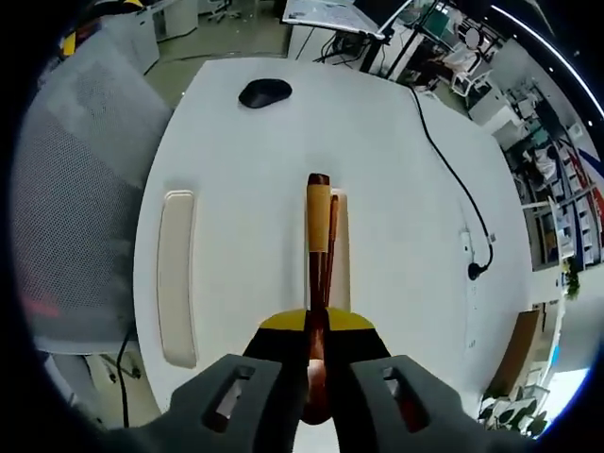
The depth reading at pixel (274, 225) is 26cm.
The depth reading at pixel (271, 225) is 26cm.
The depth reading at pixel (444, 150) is 40cm.
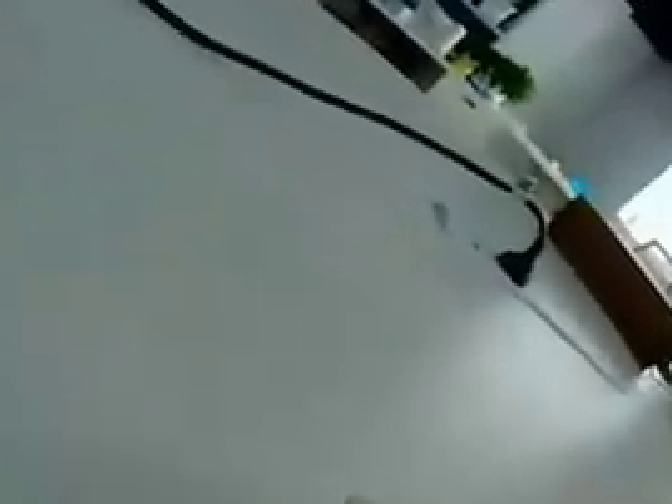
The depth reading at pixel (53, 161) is 17cm.
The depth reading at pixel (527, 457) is 25cm.
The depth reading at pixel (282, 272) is 22cm.
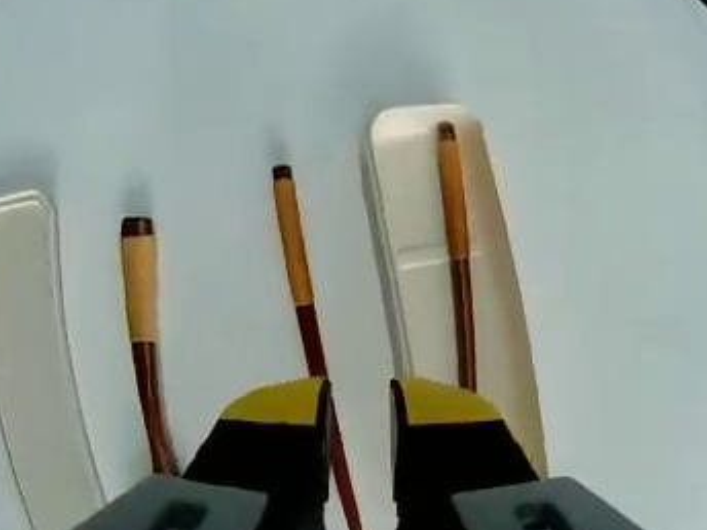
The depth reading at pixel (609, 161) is 21cm.
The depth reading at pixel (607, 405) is 19cm.
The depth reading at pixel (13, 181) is 18cm.
